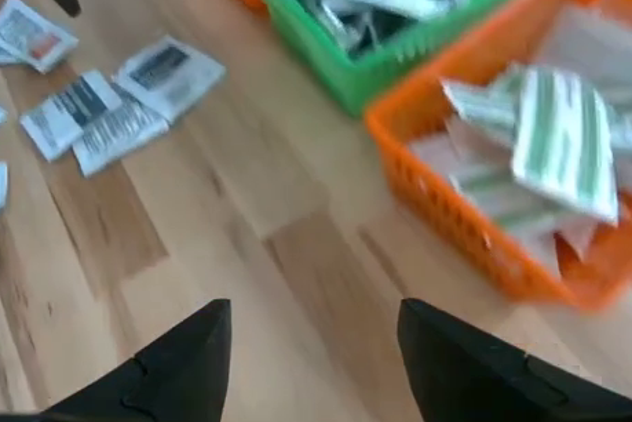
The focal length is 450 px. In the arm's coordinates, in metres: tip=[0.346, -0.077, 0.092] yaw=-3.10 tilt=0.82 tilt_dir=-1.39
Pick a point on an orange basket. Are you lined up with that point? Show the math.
Orange basket: at (467, 208)
Where the gripper would land if lowered straight down: (335, 376)
Gap right in the picture ≈ 0.054 m
Gap up in the picture ≈ 0.052 m
Picture right, in the arm's axes = (cos(yaw), sin(yaw)) = (cos(-3.10), sin(-3.10)) = (-0.999, -0.042)
Picture up, in the arm's axes = (-sin(yaw), cos(yaw)) = (0.042, -0.999)
Move = gap right × picture right + gap up × picture up = 0.054 × (-0.999, -0.042) + 0.052 × (0.042, -0.999) = (-0.052, -0.054) m
Target = tip + move = (0.346, -0.077) + (-0.052, -0.054) = (0.294, -0.131) m
Length of the move = √((-0.052)² + (-0.054)²) = 0.075 m
Lined up (within 0.02 m)? 0.075 ≥ 0.02, so no
